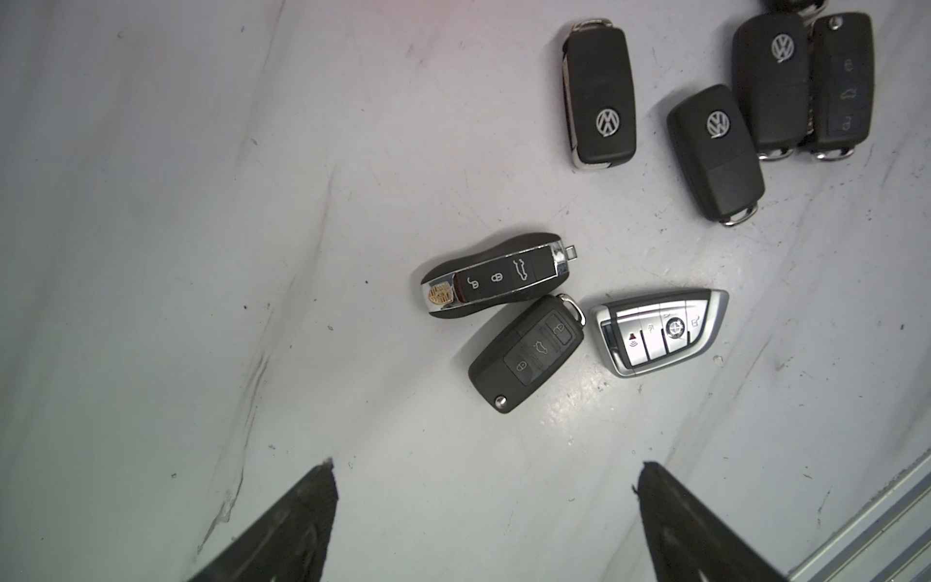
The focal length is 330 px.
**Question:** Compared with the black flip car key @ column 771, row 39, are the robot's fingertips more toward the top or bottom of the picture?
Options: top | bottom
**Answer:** bottom

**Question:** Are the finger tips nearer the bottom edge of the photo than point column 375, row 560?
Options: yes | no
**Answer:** no

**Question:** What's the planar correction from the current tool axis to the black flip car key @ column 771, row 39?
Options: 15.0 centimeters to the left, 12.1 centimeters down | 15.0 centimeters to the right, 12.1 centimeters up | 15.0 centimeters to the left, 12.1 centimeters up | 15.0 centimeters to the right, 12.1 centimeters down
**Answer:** 15.0 centimeters to the right, 12.1 centimeters up

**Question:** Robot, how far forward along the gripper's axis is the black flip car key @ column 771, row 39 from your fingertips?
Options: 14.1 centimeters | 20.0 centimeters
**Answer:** 14.1 centimeters

